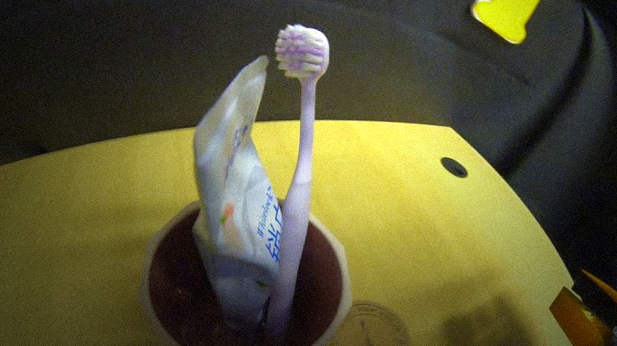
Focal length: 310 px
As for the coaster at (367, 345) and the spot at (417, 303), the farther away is the spot at (417, 303).
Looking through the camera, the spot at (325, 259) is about 0.116m away.
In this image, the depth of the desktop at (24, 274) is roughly 0.168m.
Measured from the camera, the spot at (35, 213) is 0.221m away.
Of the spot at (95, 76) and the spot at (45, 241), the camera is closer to the spot at (45, 241).
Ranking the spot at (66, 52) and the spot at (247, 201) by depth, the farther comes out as the spot at (66, 52).
